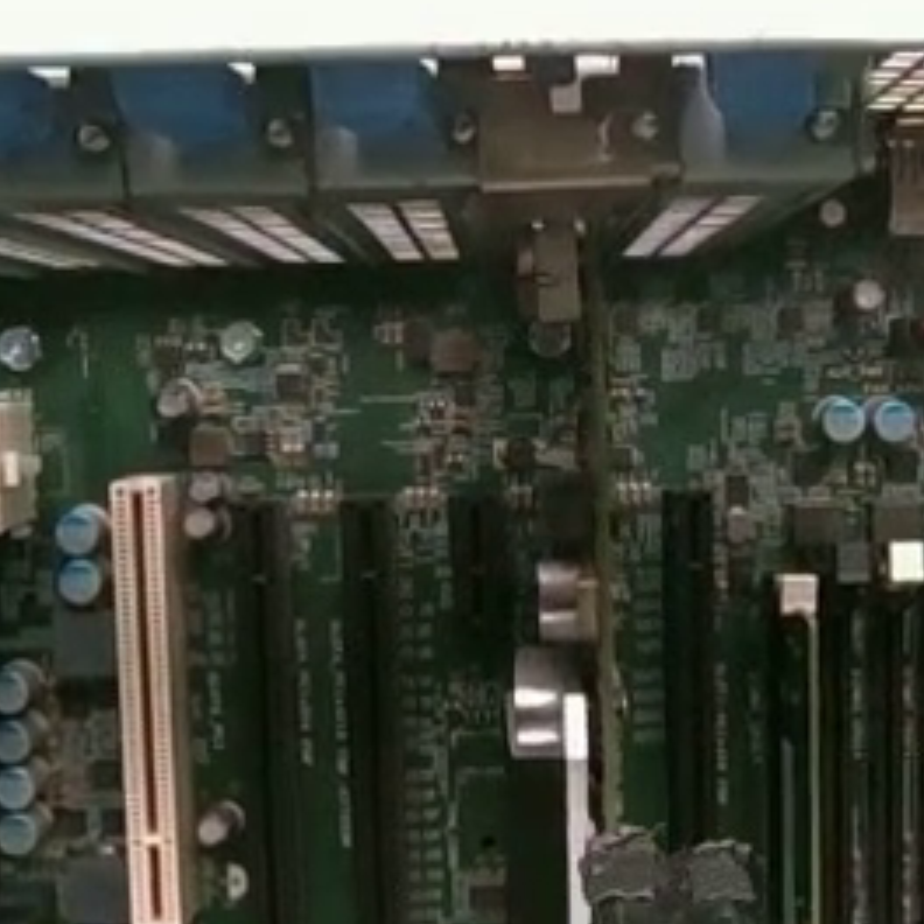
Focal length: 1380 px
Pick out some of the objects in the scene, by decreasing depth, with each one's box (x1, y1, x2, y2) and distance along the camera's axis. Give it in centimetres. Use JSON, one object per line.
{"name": "black RAM slot", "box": [662, 490, 721, 850], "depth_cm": 26.1}
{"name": "blue capacitor", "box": [868, 396, 920, 444], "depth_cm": 26.1}
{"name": "blue capacitor", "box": [816, 396, 868, 444], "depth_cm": 26.0}
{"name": "blue capacitor", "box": [56, 556, 105, 609], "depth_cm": 25.6}
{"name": "blue capacitor", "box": [52, 504, 108, 556], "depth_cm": 25.6}

